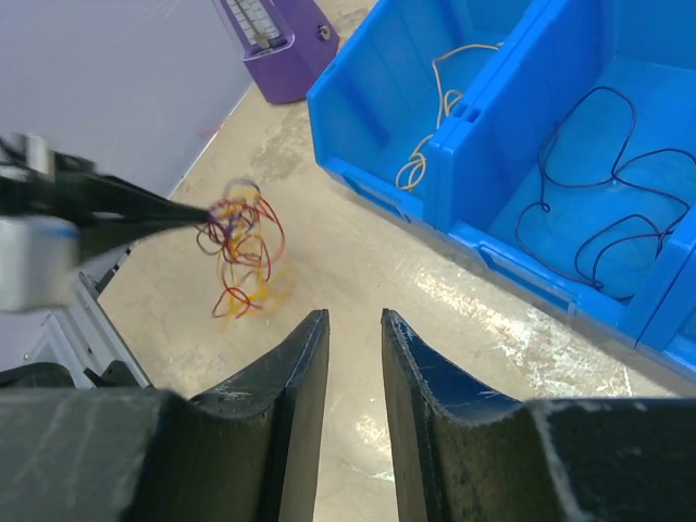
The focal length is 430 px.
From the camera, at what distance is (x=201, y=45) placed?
608 millimetres

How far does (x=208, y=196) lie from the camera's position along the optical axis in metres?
0.572

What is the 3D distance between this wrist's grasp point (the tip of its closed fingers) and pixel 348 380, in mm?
243

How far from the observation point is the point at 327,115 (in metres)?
0.386

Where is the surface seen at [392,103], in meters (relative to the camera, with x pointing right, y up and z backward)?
(0.036, 0.165, -0.431)

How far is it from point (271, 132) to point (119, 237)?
1.090 feet

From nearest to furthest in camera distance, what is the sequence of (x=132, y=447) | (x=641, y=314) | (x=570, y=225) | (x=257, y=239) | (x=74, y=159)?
(x=132, y=447)
(x=641, y=314)
(x=74, y=159)
(x=570, y=225)
(x=257, y=239)

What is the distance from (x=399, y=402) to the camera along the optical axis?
0.089 meters

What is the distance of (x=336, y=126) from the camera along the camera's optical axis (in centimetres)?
39.9

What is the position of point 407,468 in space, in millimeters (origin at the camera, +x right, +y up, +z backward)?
(9, -36, -77)

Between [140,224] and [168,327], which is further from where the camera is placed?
[168,327]

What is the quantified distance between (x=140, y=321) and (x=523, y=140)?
485 millimetres

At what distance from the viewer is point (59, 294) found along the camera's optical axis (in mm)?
192

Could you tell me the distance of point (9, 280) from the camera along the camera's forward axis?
6.80 inches

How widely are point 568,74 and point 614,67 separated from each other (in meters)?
0.070

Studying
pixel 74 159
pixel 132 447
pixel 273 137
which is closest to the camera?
pixel 132 447

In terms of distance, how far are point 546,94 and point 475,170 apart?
3.47 inches

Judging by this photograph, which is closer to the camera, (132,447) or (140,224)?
(132,447)

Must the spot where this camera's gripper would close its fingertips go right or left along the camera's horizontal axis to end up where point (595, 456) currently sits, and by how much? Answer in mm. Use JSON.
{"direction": "right", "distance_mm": 19}

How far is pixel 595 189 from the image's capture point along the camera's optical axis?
336 mm

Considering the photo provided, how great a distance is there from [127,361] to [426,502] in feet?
1.779

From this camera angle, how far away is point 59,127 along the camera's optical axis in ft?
1.760

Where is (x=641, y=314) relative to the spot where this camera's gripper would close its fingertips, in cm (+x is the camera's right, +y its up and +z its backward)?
(15.8, -0.8, -8.4)

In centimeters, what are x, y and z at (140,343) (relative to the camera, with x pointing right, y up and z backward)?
(-26.7, -9.3, -52.6)

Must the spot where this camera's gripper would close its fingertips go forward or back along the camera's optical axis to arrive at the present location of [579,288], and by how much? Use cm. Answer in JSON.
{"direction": "forward", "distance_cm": 11.8}

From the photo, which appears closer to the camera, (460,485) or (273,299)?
(460,485)

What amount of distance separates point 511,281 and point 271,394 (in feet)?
0.911
